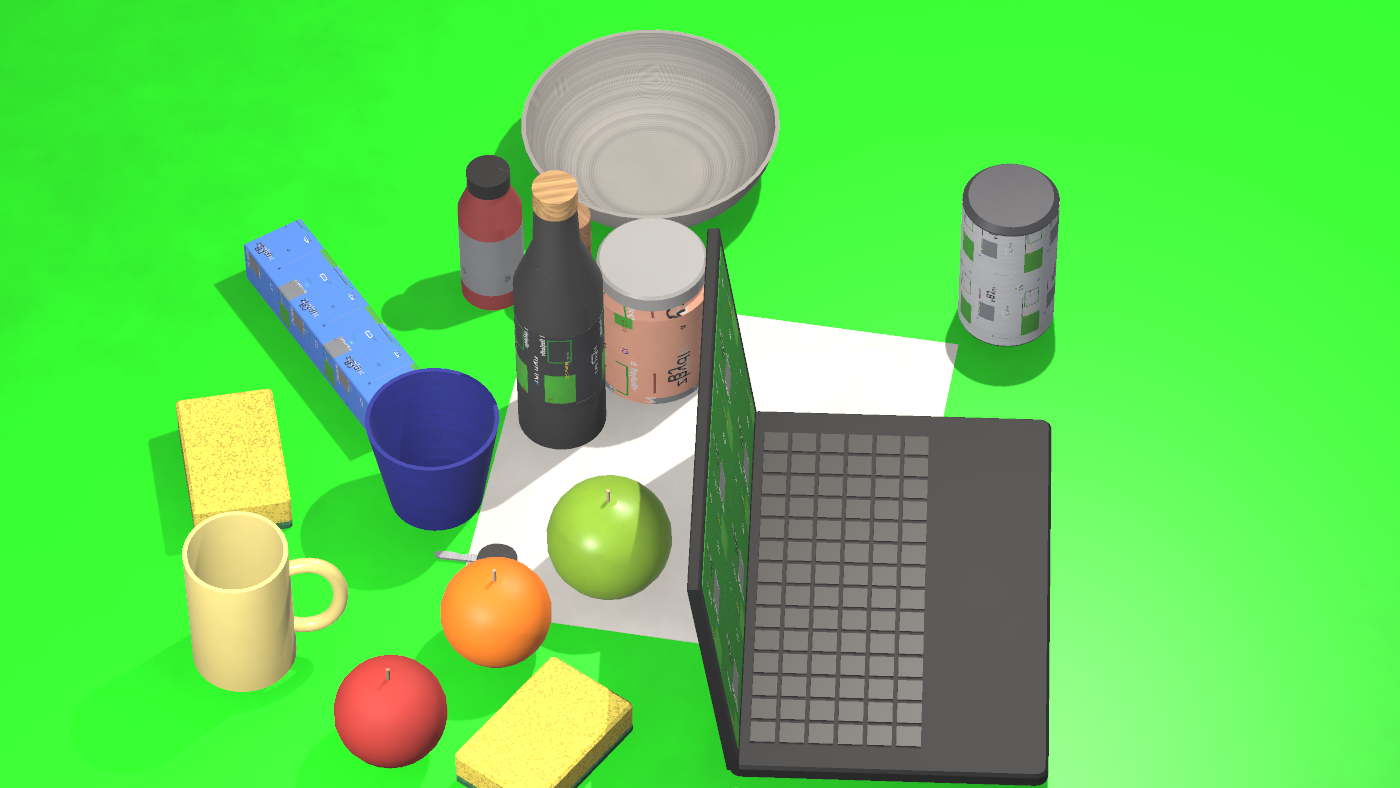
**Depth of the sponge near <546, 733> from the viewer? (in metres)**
4.07

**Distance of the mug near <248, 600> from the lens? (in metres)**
4.06

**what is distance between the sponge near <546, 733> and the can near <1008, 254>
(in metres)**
0.47

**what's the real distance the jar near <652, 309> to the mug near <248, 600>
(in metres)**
0.36

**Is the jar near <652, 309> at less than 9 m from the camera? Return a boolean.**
True

